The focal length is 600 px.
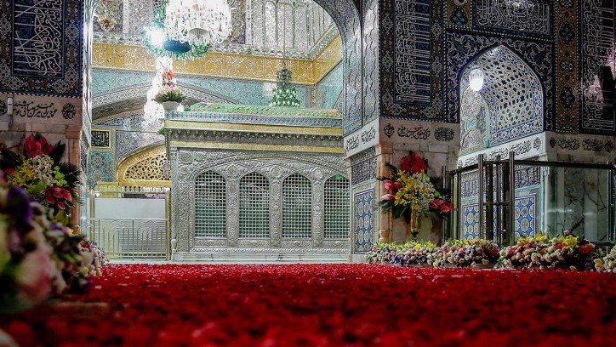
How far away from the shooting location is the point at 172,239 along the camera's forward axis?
10141mm

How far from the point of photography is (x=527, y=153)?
8152 mm

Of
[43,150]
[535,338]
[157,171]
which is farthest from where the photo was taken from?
[157,171]

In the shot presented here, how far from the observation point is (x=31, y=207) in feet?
6.18

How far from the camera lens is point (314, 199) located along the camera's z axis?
429 inches

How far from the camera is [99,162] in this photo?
1433 cm

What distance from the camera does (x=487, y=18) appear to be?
791cm

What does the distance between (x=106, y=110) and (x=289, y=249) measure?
630 cm

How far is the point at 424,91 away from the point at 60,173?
445 centimetres

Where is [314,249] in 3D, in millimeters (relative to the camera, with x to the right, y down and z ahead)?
(111, 1365, 10743)

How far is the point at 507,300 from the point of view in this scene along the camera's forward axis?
237cm

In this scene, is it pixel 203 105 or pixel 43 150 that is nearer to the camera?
pixel 43 150

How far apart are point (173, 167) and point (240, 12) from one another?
18.5 ft

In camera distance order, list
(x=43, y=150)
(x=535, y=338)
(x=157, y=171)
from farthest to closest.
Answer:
(x=157, y=171)
(x=43, y=150)
(x=535, y=338)

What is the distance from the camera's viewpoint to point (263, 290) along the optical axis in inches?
109

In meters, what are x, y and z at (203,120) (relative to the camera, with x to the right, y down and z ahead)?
(-1.84, -0.94, 10.51)

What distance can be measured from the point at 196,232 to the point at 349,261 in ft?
9.76

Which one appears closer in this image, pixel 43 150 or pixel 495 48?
pixel 43 150

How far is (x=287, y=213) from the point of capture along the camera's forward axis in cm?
1077

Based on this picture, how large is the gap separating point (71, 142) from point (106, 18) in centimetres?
798

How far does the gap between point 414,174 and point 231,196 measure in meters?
4.05

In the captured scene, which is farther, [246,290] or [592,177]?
[592,177]

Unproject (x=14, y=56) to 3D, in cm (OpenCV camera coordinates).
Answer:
(-315, -126, 631)
